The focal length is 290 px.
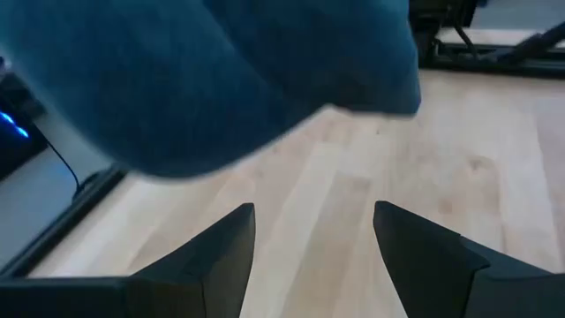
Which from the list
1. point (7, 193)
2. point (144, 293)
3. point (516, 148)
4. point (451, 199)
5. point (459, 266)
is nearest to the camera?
point (144, 293)

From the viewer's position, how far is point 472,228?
11.99 inches

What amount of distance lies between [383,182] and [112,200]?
1.230ft

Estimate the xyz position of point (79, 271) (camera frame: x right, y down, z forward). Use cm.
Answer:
(-24.4, 13.0, 33.5)

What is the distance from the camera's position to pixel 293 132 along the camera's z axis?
17.84 inches

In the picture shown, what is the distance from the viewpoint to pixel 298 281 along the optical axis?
29.2 cm

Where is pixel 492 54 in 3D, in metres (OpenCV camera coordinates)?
(0.360, -0.187, 0.491)

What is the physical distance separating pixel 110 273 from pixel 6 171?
2.262m

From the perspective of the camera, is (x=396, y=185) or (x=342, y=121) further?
(x=342, y=121)

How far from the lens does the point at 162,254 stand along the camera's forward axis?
0.335 meters

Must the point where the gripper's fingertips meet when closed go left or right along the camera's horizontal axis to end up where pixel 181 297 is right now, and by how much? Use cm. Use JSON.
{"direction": "left", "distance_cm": 2.8}

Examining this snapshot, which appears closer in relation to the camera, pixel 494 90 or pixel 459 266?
pixel 459 266

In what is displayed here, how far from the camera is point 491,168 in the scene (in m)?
0.354

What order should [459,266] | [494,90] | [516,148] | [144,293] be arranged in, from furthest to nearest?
[494,90] > [516,148] > [459,266] > [144,293]

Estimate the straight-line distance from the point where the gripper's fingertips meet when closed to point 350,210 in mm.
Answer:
244

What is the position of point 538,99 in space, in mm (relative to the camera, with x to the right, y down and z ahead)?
(385, -95, 428)

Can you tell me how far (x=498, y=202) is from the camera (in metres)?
0.321

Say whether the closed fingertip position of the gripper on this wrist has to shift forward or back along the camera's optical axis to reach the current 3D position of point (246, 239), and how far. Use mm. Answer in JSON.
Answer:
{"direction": "back", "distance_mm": 19}

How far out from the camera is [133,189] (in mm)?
416

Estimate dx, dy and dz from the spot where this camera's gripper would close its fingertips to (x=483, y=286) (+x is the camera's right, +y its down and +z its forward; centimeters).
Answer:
(2.8, 0.5, -5.5)

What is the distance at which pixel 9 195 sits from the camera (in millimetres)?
1745

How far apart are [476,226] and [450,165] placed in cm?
8.9

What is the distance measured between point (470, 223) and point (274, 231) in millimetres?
217

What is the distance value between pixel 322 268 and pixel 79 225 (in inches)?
12.98

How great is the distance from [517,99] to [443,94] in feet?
0.339

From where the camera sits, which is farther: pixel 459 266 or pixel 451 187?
pixel 451 187

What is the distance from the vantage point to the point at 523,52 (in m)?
0.458
